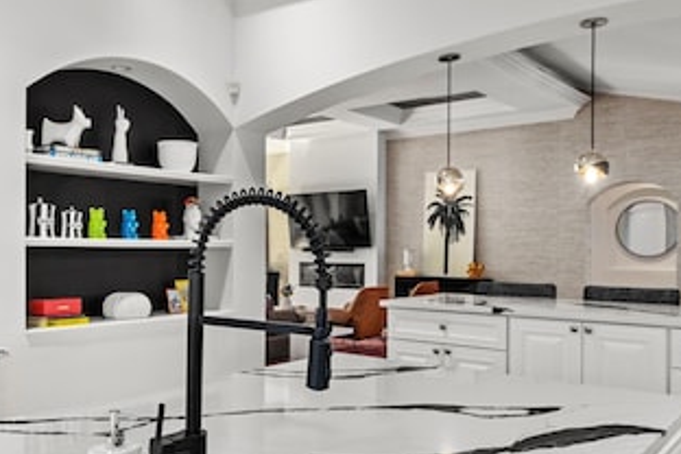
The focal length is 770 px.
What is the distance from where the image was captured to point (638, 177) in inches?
374

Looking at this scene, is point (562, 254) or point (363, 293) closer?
point (363, 293)

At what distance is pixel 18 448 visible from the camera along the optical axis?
4.85 ft

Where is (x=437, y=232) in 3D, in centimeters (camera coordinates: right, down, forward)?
(129, 9, 1072)

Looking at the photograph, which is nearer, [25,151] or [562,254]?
[25,151]

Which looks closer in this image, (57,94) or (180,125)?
(57,94)

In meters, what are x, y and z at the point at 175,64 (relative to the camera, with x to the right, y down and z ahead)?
(-0.94, -0.92, 4.37)

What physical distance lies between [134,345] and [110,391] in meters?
0.29

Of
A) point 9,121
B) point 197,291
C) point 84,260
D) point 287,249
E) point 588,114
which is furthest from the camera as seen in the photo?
point 287,249

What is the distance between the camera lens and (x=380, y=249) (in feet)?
36.2

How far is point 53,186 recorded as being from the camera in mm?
4058

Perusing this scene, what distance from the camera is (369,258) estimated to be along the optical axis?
10978 mm

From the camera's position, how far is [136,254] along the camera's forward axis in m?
4.56

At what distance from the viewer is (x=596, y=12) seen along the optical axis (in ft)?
11.9

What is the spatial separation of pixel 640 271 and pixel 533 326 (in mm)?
6982

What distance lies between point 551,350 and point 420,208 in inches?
284

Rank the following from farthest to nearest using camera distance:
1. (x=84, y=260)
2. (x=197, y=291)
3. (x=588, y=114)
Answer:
(x=588, y=114) → (x=84, y=260) → (x=197, y=291)

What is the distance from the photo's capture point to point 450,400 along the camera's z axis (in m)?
2.07

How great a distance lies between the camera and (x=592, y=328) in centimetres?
366

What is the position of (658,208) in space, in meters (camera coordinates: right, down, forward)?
(4.05, -0.21, 10.51)

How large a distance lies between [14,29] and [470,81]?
16.4 feet

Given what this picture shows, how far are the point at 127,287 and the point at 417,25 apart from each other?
7.19 feet

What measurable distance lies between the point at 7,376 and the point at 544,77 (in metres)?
6.28
